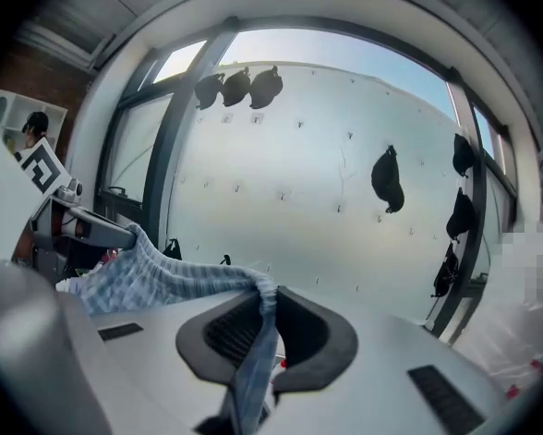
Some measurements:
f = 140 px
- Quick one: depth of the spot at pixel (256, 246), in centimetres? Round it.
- Approximately 56 centimetres.
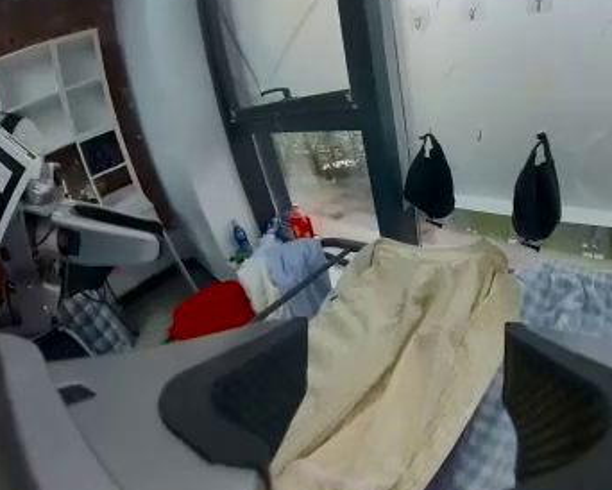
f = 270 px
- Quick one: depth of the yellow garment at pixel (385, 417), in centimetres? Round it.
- Approximately 23 centimetres.
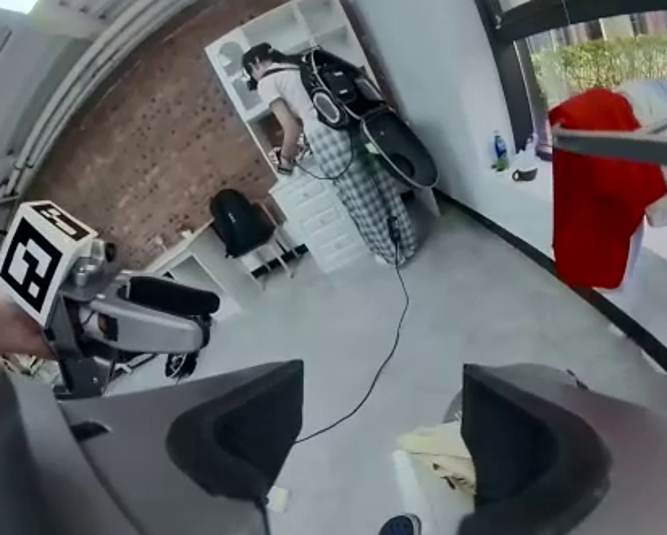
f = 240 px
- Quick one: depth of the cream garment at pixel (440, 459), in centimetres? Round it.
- Approximately 41 centimetres.
